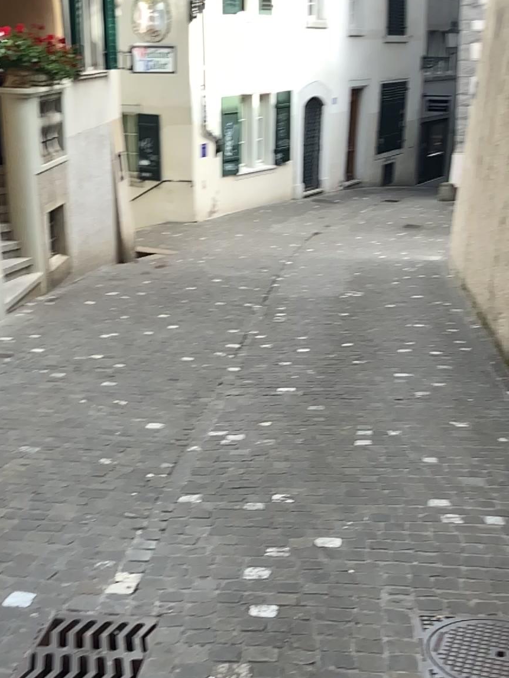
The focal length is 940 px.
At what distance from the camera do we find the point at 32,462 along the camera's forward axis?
4752 mm

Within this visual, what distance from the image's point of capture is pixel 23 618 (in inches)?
126

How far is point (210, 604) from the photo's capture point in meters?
3.33

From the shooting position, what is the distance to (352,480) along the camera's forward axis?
180 inches

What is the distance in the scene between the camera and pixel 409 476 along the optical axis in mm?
4615

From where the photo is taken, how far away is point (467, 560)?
3682mm

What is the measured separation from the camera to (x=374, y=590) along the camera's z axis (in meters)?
3.43
